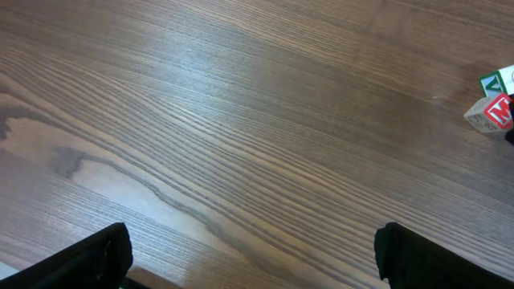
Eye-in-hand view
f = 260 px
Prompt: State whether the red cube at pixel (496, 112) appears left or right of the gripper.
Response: right

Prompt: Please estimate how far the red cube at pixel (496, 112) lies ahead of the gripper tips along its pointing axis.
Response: roughly 19.2 cm

